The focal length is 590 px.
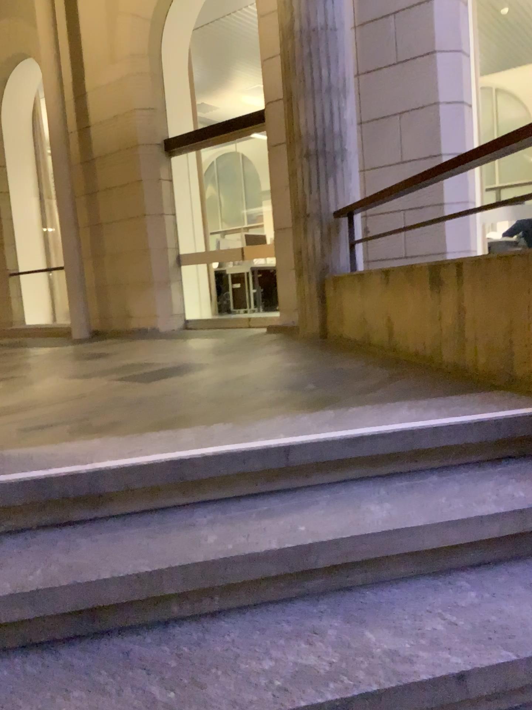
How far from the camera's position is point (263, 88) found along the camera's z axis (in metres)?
4.60

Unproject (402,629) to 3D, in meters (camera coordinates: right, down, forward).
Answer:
(0.30, 0.61, 1.29)

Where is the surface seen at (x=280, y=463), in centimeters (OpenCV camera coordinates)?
(4, 34, 174)

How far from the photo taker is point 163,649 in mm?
1273

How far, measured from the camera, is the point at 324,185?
433 cm

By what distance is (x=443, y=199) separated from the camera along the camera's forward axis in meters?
4.77

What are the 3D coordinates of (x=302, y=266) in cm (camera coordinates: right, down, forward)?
(29, -63, 459)

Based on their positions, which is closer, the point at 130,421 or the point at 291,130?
the point at 130,421

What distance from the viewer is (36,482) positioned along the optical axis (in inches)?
62.8

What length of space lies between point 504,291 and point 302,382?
0.93 meters

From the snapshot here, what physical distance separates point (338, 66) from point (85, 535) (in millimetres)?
3894

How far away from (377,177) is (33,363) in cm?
311

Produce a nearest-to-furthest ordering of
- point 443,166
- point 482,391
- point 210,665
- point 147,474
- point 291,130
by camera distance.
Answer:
point 210,665, point 147,474, point 482,391, point 443,166, point 291,130

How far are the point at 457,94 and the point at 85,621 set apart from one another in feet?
15.2

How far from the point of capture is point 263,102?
182 inches

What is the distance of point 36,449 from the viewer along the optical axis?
1.78 meters

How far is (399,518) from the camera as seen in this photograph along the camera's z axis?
58.9 inches

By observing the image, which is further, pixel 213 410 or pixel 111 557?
pixel 213 410

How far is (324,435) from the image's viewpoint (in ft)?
5.78

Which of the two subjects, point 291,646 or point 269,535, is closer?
point 291,646

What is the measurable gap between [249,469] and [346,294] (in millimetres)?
2437

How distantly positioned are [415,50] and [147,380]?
349 centimetres

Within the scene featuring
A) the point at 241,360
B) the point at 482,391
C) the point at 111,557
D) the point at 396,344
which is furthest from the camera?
the point at 241,360
